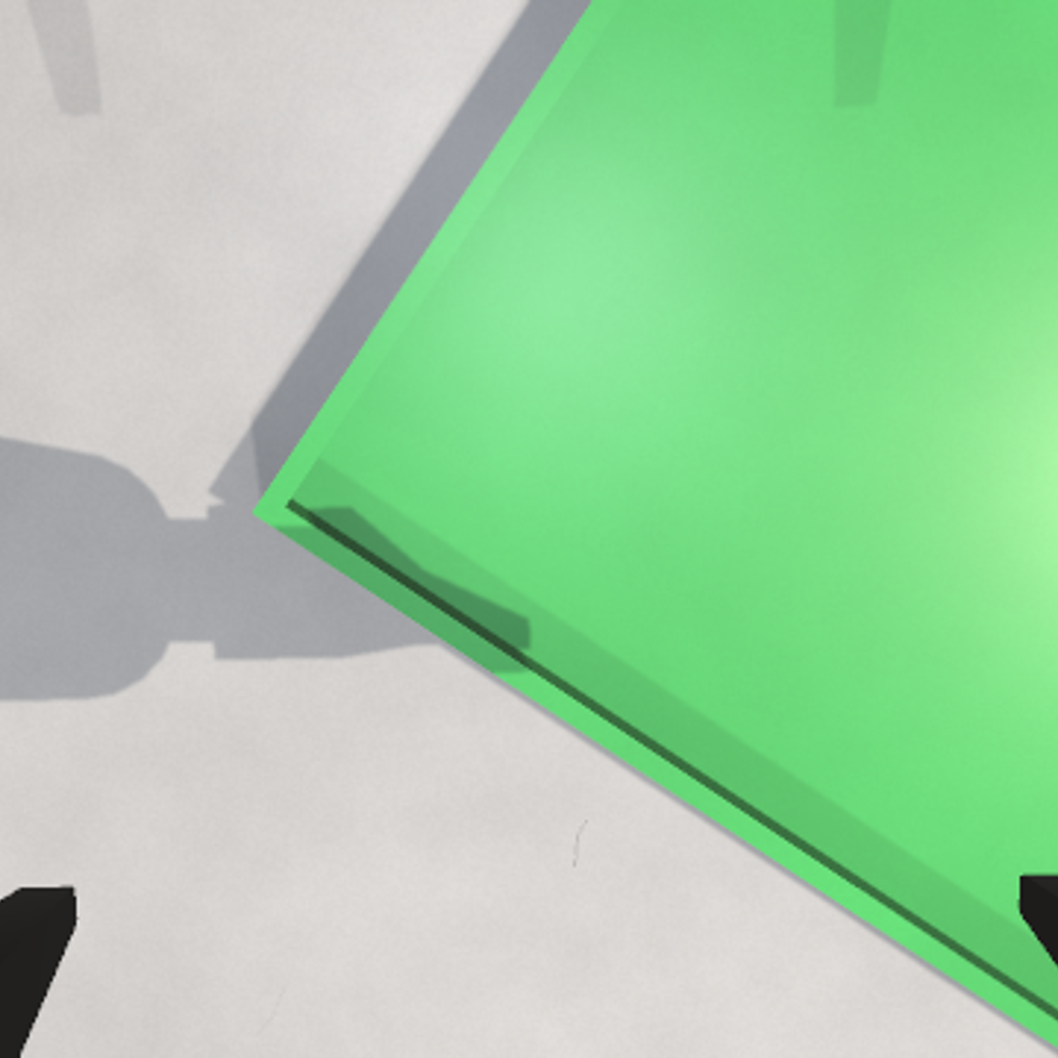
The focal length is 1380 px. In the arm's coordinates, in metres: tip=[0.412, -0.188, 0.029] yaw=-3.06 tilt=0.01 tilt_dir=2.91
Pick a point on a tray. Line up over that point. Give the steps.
Tray: pixel (897, 448)
Going straight down, the gripper lands at: (503, 692)
Gap right in the picture ≈ 0.063 m
Gap up in the picture ≈ 0.040 m
Picture right, in the arm's axes = (cos(yaw), sin(yaw)) = (cos(-3.06), sin(-3.06)) = (-0.997, -0.082)
Picture up, in the arm's axes = (-sin(yaw), cos(yaw)) = (0.082, -0.997)
Move = gap right × picture right + gap up × picture up = 0.063 × (-0.997, -0.082) + 0.040 × (0.082, -0.997) = (-0.060, -0.045) m
New position = tip + move = (0.412, -0.188) + (-0.060, -0.045) = (0.352, -0.233) m
Distance to move = √((-0.060)² + (-0.045)²) = 0.075 m
Lined up before moving (within 0.02 m)? 0.075 ≥ 0.02, so no
